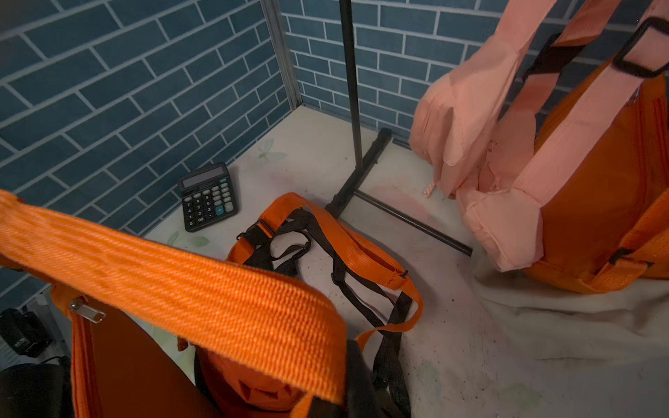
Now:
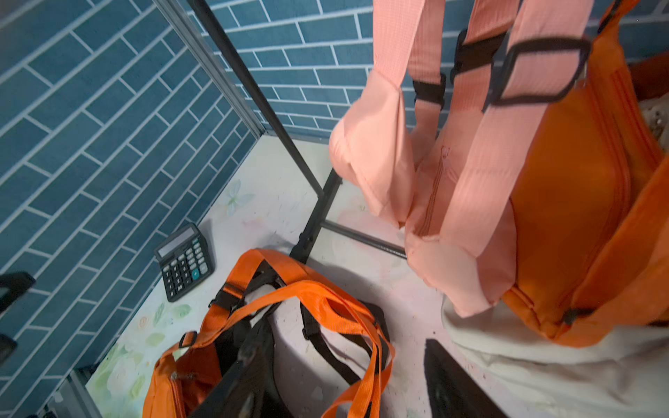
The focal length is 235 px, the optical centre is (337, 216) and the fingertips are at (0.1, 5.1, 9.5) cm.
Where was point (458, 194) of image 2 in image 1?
[549, 144]
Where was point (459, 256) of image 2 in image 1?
[528, 205]
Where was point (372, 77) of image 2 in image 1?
[491, 41]
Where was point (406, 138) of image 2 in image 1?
[505, 98]
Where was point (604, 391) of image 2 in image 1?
[624, 328]
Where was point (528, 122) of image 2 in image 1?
[627, 89]
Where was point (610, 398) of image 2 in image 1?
[630, 332]
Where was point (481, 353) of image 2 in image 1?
[508, 306]
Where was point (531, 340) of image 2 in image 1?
[558, 294]
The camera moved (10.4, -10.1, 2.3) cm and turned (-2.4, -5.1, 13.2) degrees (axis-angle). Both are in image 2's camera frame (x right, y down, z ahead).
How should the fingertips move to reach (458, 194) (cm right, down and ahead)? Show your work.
Same point in image 1: (549, 144)
Lens distortion: small
Without the rotation = (549, 144) rotated by (2.4, 5.1, -13.2) degrees = (568, 72)
Parallax in y = 72 - 194 = -122 px
Pixels from centre = 72 - 216 = -144 px
Depth = (focal length * move down - pixels from centre * move ahead) / parallax = (235 * (-10.1) - (-144) * 2.3) / (-122) = (-2373.5 - (-331.2)) / (-122) = -2042.3 / (-122) = 16.7 cm
Right of the camera: about 8.6 cm
Down from the camera: about -1.4 cm
Offset = (right, down, depth) - fingertips = (8.6, -1.4, 16.7) - (0.1, 5.1, 9.5) = (8.5, -6.5, 7.2) cm
Between the fingers? no
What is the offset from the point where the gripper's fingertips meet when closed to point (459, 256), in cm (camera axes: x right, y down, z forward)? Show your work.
Same point in image 1: (528, 205)
Lens distortion: small
Without the rotation = (528, 205) rotated by (2.4, 5.1, -13.2) degrees = (557, 144)
Parallax in y = 144 - 256 = -112 px
Pixels from centre = 144 - 216 = -72 px
Depth = (focal length * move down - pixels from centre * move ahead) / parallax = (235 * (-10.1) - (-72) * 2.3) / (-112) = (-2373.5 - (-165.6)) / (-112) = -2207.9 / (-112) = 19.7 cm
Right of the camera: about 10.2 cm
Down from the camera: about 3.1 cm
Offset = (right, down, depth) - fingertips = (10.2, 3.1, 19.7) - (0.1, 5.1, 9.5) = (10.1, -2.0, 10.2) cm
Between the fingers? no
